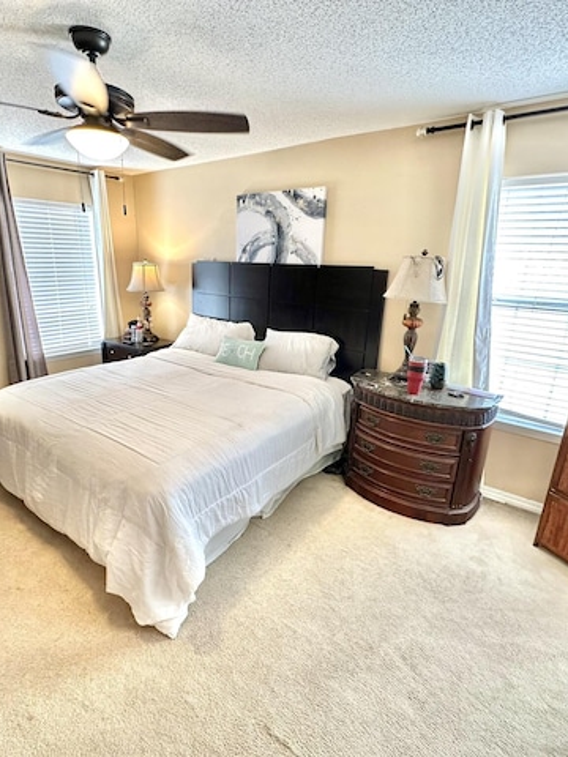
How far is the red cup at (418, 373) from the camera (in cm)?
241.8
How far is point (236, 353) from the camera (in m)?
3.21
